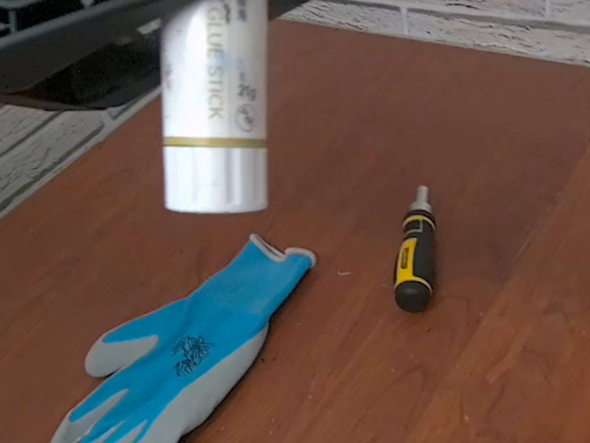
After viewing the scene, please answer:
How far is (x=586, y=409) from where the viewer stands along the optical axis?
33.3 centimetres

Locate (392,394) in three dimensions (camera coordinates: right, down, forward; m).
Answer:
(0.064, 0.107, 0.382)

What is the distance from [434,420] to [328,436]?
68 millimetres

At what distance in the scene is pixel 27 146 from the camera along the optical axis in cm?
76.8

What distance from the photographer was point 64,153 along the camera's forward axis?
0.80 m

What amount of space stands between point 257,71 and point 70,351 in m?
0.42

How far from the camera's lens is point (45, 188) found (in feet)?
2.29

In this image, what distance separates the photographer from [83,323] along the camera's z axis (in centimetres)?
52.1

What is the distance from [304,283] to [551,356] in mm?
195

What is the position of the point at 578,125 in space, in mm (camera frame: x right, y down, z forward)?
(254, -79, 510)

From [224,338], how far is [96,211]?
10.32 inches

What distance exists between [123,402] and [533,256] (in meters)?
0.31

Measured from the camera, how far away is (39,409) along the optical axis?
0.47m

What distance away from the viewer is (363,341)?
41.7 centimetres

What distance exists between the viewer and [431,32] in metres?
0.72

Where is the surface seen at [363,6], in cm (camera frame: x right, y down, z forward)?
(9.1, -25.5, 76.7)

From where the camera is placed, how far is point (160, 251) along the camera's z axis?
0.56m

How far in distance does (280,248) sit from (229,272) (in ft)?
0.16
